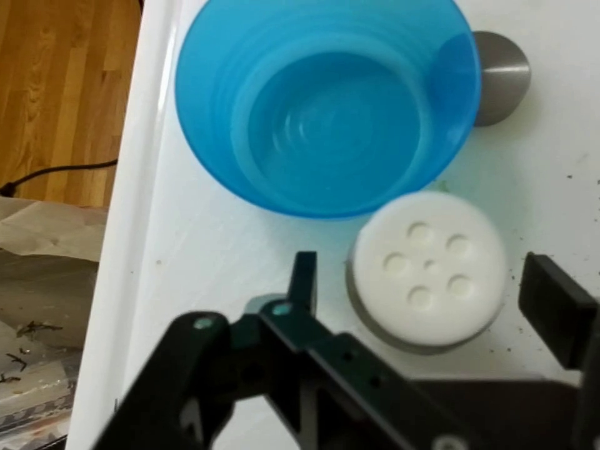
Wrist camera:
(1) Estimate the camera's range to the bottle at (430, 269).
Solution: 0.112 m.
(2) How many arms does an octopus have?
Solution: An octopus has eight arms.
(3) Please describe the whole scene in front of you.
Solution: I'm looking down at a white surface with a see-through blue container, a round white-topped object with small dimples, and a silver object partly behind the container. My black gripper fingers are in the lower part of the view. To the left, past the edge of the surface, there is a wooden floor with a dark cord and what looks like a brown paper bag.
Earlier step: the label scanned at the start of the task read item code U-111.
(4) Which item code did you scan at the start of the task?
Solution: The item code I scanned was U-111.
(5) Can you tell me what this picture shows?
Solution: It shows my black gripper over a white surface with a translucent blue container, a round white-topped object and a rounded silver object on it.
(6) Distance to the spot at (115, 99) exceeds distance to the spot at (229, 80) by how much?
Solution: 1.209 m.
